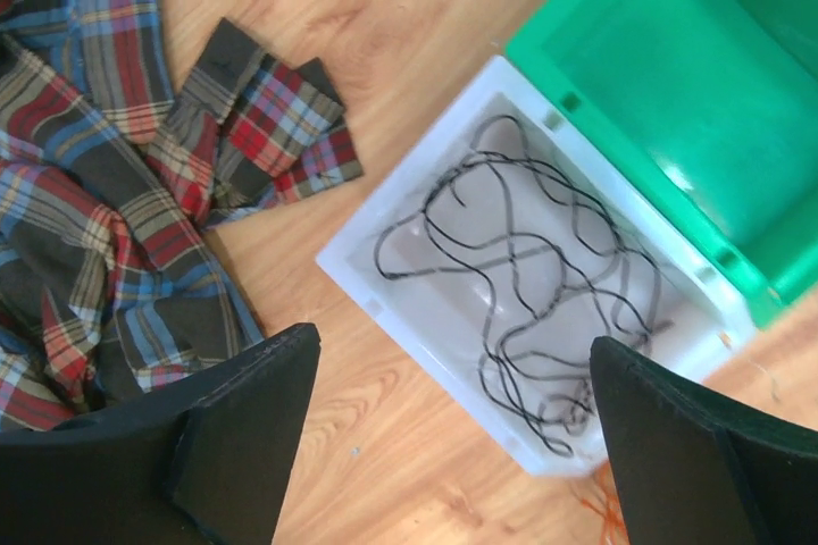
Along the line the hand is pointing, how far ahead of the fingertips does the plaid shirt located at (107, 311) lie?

0.096 m

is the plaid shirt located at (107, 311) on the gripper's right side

no

